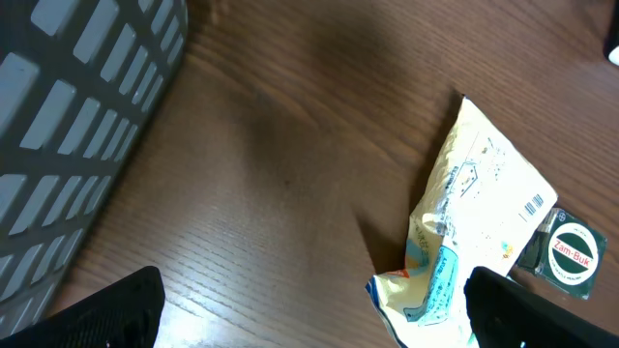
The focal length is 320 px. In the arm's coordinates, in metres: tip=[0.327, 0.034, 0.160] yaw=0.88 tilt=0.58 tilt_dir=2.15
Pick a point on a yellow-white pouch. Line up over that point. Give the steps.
Yellow-white pouch: at (488, 199)
Going straight down, the gripper lands at: (270, 233)
Gap right in the image: about 0.170 m
Gap up in the image: about 0.030 m
Image right, in the arm's axes = (cos(yaw), sin(yaw)) = (cos(0.88), sin(0.88)) = (0.637, 0.771)
Image up, in the arm's axes = (-sin(yaw), cos(yaw)) = (-0.771, 0.637)
Move = gap right * image right + gap up * image up = 0.170 * (0.637, 0.771) + 0.030 * (-0.771, 0.637) = (0.085, 0.150) m
Goal = tip + move = (0.327, 0.034) + (0.085, 0.150) = (0.412, 0.184) m
Distance to move = sqrt(0.085^2 + 0.150^2) = 0.172 m
Lined up before moving (within 0.02 m)? 0.172 >= 0.02, so no
